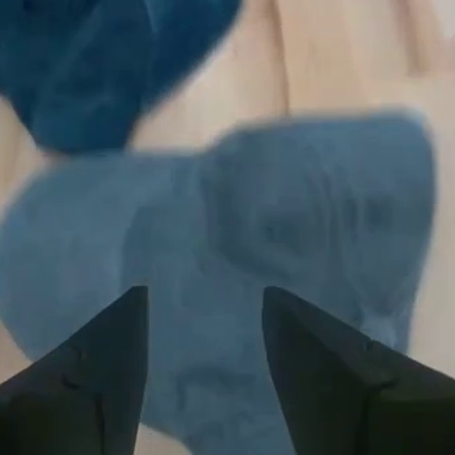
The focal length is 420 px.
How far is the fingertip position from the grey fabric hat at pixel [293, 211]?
roughly 108 millimetres
